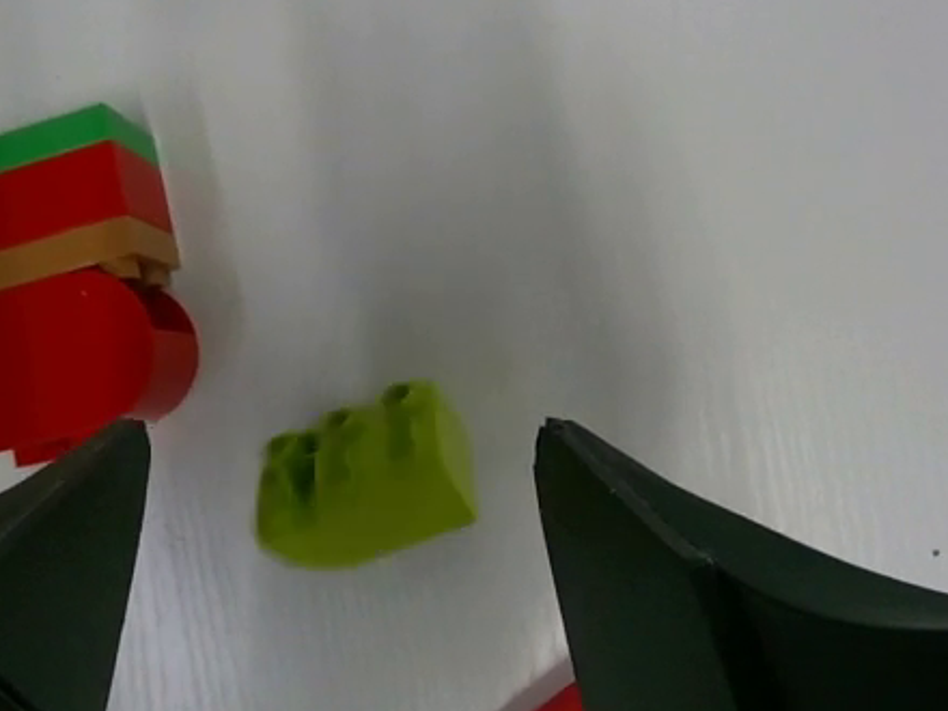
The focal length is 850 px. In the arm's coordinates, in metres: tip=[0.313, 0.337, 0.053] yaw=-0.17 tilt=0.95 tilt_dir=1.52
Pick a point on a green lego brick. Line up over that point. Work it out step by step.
Green lego brick: at (371, 481)
Where the gripper would land: (377, 429)
Gap right in the image ~ -0.001 m
Gap up in the image ~ -0.012 m
Image right, in the arm's axes = (cos(yaw), sin(yaw)) = (cos(-0.17), sin(-0.17)) = (0.986, -0.169)
Image up, in the arm's axes = (-sin(yaw), cos(yaw)) = (0.169, 0.986)
Move = gap right * image right + gap up * image up = -0.001 * (0.986, -0.169) + (-0.012) * (0.169, 0.986) = (-0.003, -0.012) m
Target = tip + move = (0.313, 0.337) + (-0.003, -0.012) = (0.310, 0.325) m
Length of the move = sqrt((-0.003)**2 + (-0.012)**2) = 0.012 m
Lined up already (within 0.02 m)? 0.012 < 0.02, so yes
